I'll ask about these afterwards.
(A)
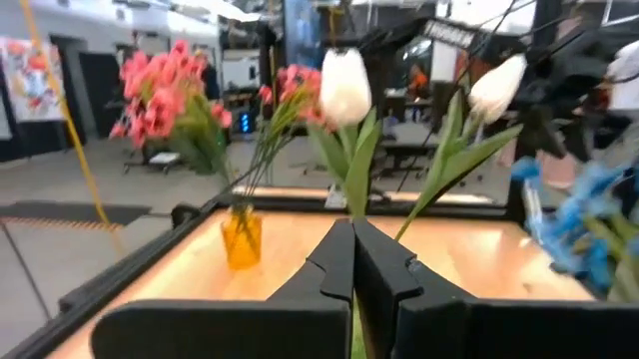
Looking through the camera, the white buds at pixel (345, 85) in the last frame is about 0.214 meters away.
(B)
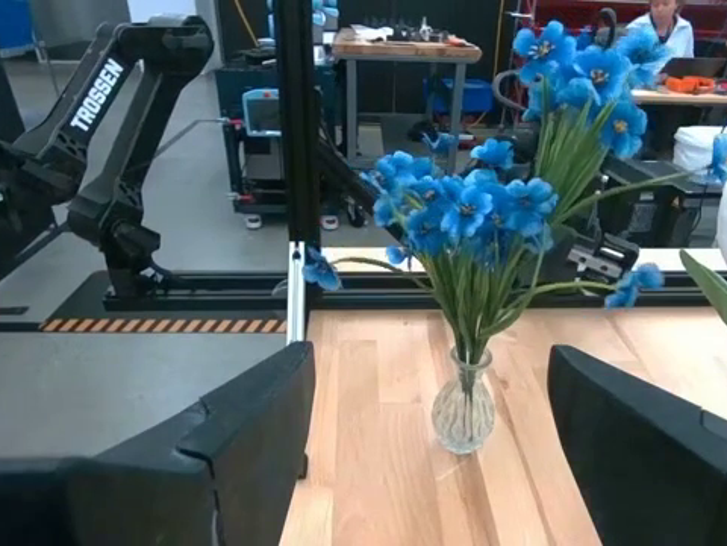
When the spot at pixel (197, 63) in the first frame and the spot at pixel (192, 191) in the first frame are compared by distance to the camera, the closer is the spot at pixel (197, 63) in the first frame.
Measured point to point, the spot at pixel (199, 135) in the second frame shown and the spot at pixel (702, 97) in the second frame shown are 3.830 meters apart.
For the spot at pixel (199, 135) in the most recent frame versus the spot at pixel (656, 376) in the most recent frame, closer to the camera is the spot at pixel (656, 376) in the most recent frame.
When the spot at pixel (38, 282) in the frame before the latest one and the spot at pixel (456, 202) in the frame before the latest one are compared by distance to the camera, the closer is the spot at pixel (456, 202) in the frame before the latest one.
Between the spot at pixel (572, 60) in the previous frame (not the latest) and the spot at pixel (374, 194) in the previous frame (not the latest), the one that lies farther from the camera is the spot at pixel (374, 194) in the previous frame (not the latest).
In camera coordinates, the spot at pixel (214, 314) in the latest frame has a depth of 0.689 meters.
